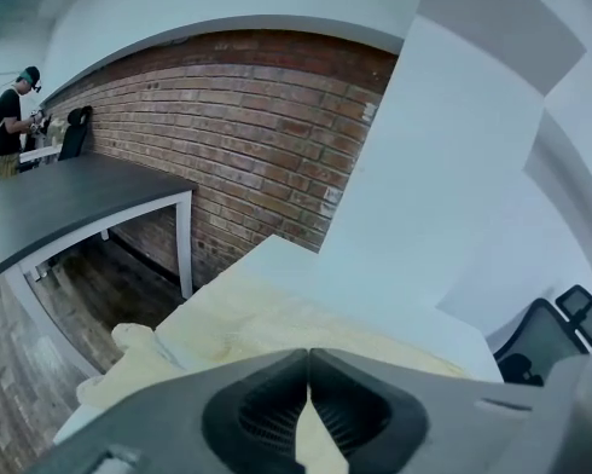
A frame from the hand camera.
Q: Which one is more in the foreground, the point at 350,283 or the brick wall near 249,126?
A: The point at 350,283
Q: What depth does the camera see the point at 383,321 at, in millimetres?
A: Roughly 350 mm
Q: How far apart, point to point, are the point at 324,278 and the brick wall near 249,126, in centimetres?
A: Roughly 62.9 cm
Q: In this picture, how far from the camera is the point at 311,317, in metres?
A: Roughly 0.308 m
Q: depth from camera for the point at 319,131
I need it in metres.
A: Roughly 0.594 m
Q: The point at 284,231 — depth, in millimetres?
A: Roughly 763 mm
